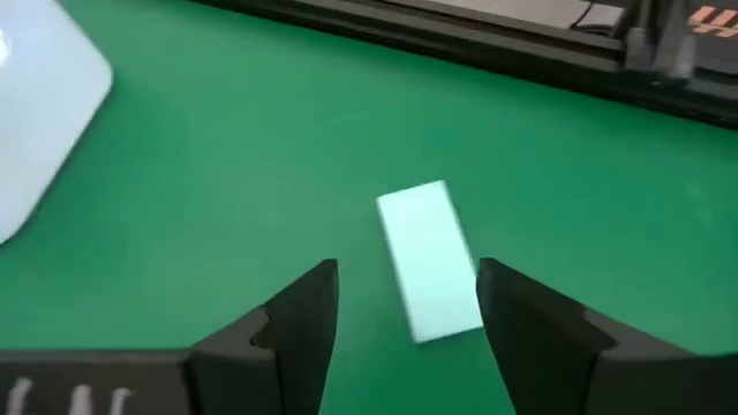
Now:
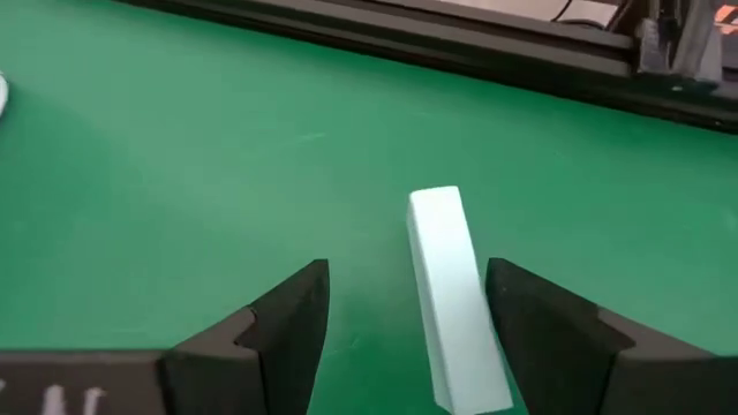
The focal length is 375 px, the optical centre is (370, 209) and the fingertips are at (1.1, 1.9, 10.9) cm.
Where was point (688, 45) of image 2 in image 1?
[666, 47]
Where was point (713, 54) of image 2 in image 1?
[686, 55]
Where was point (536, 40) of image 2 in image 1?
[542, 42]
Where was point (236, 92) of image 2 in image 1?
[289, 80]
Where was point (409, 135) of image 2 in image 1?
[427, 125]
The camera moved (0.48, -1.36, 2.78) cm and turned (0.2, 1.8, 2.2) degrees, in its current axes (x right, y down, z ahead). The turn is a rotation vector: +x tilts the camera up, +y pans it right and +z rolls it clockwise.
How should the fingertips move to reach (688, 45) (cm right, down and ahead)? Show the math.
Same point in image 1: (666, 47)
Lens distortion: small
Corrected for the turn = (666, 47) rotated by (-0.2, -1.8, -2.2) degrees = (641, 42)
Parallax in x = 641 - 688 = -47 px
Pixels from centre = 641 - 370 = 271 px
Depth = (focal length · move right - pixels from centre · move ahead) / parallax = (375 · 0.48 - 271 · 2.78) / (-47) = (180 - 753.38) / (-47) = -573.38 / (-47) = 12.2 cm
Right of the camera ≈ 10.5 cm
Down from the camera ≈ -5.4 cm
From the fingertips = (right, down, depth) - fingertips = (10.5, -5.4, 12.2) - (1.1, 1.9, 10.9) = (9.4, -7.3, 1.3) cm
Between the fingers? no
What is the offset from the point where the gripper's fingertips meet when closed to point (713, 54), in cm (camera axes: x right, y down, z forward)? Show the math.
Same point in image 1: (686, 55)
Lens distortion: small
Corrected for the turn = (686, 55) rotated by (-0.2, -1.8, -2.2) degrees = (660, 49)
Parallax in x = 660 - 713 = -53 px
Pixels from centre = 660 - 370 = 290 px
Depth = (focal length · move right - pixels from centre · move ahead) / parallax = (375 · 0.48 - 290 · 2.78) / (-53) = (180 - 806.2) / (-53) = -626.2 / (-53) = 11.8 cm
Right of the camera = (x - centre x) · depth / focal length = (713 - 370) · 11.8 / 375 = 10.8 cm
Down from the camera = (y - centre y) · depth / focal length = (54 - 209) · 11.8 / 375 = -4.9 cm
From the fingertips = (right, down, depth) - fingertips = (10.8, -4.9, 11.8) - (1.1, 1.9, 10.9) = (9.7, -6.8, 0.9) cm
Between the fingers? no
